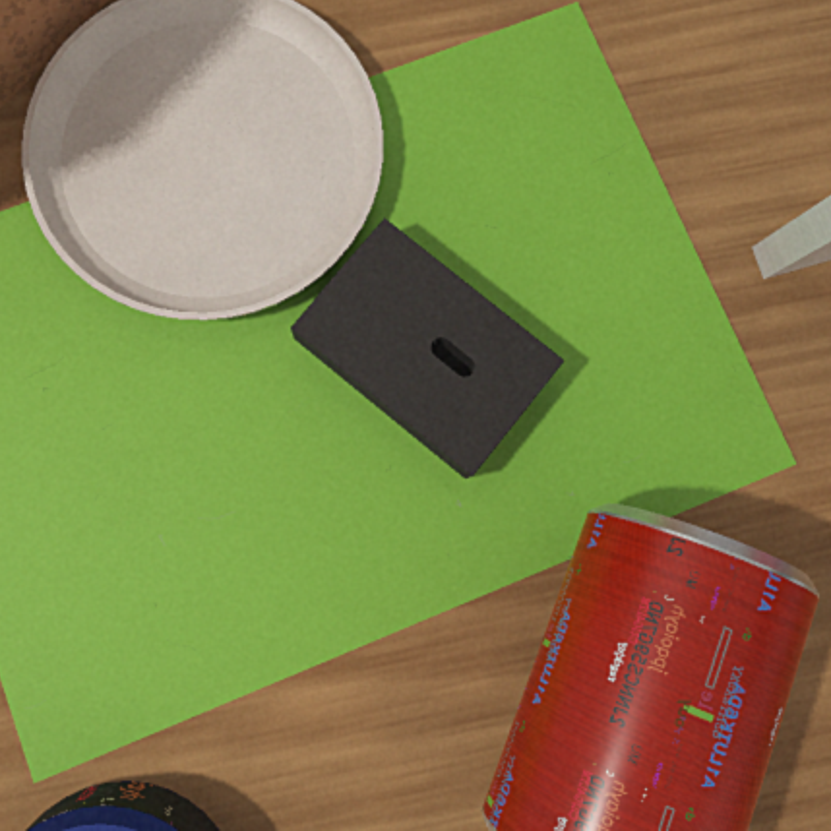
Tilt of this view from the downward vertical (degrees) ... 7
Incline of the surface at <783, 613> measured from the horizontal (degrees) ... 26
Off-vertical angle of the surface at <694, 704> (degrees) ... 87
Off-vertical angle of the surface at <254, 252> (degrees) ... 90
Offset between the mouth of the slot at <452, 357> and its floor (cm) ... 1.4
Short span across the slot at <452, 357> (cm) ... 0.8
